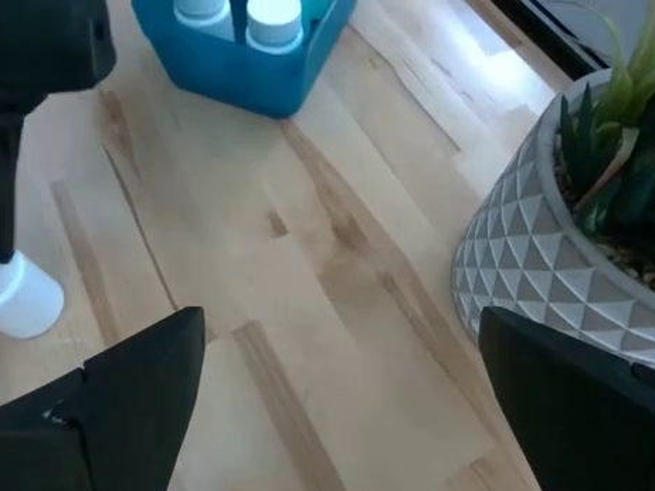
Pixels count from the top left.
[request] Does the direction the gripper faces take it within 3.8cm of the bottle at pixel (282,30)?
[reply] No
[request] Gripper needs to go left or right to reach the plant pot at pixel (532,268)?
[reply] Right
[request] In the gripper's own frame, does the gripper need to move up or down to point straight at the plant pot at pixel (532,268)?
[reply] Down
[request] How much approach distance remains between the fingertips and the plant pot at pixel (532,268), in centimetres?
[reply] About 8.7cm
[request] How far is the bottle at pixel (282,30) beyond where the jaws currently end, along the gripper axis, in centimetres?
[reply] About 23.2cm
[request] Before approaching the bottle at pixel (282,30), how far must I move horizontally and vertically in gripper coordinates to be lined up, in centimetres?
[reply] Left by 2.9cm and up by 8.6cm
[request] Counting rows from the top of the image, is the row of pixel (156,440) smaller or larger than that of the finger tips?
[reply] Larger
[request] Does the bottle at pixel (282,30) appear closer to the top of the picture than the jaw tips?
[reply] Yes
